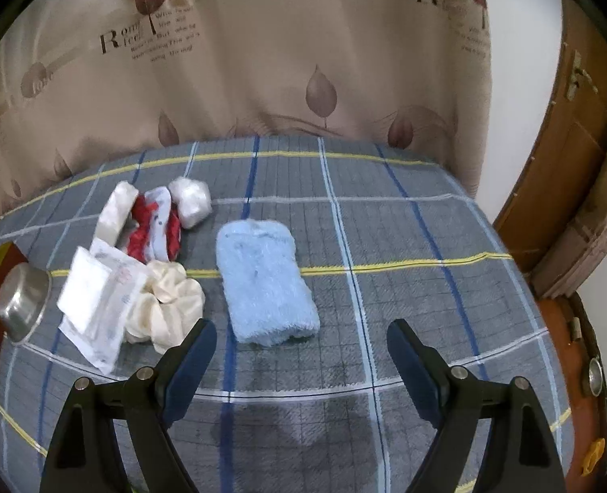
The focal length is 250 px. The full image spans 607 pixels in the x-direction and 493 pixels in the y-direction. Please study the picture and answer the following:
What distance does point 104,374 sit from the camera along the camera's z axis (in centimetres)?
13.9

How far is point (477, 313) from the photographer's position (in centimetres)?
19.3

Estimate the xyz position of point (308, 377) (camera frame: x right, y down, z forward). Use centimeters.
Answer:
(0.3, 9.4, 16.1)

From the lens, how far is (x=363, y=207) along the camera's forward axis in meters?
0.293

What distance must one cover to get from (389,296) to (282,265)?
101mm

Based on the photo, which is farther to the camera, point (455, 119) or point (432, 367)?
point (455, 119)

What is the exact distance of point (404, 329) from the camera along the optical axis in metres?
0.093

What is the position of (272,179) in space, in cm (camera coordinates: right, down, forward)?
(-4.1, -9.1, 32.6)

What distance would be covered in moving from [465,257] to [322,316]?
0.182 meters

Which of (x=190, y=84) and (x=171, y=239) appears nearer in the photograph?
(x=171, y=239)

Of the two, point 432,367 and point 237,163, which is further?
point 237,163

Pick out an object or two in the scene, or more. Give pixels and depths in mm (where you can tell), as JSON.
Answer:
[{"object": "plastic pouch", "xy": [98, 303], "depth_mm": 138}, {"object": "steel bowl", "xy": [22, 301]}]

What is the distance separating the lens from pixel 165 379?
63 millimetres

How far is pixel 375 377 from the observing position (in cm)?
16.0

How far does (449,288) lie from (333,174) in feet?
0.709

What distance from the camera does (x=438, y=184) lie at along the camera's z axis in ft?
1.107

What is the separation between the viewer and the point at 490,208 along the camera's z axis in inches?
22.94

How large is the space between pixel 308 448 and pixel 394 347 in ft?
0.331
